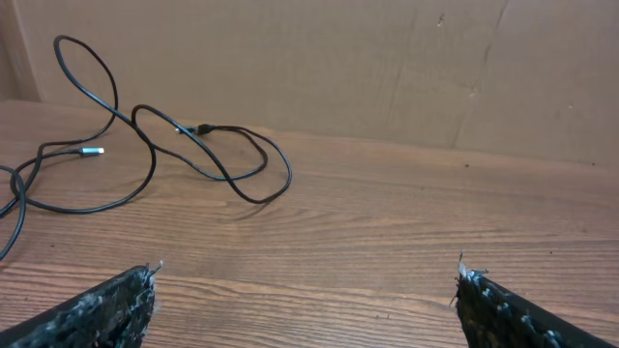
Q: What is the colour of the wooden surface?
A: The wooden surface is brown.
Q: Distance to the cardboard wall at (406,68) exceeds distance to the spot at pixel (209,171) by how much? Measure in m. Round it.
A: 0.11 m
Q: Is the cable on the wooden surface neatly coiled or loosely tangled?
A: Loosely tangled
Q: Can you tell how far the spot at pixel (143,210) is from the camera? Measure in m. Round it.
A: 0.37 m
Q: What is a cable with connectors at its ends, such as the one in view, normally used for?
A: It is normally used to connect electronic devices in order to carry power or data.
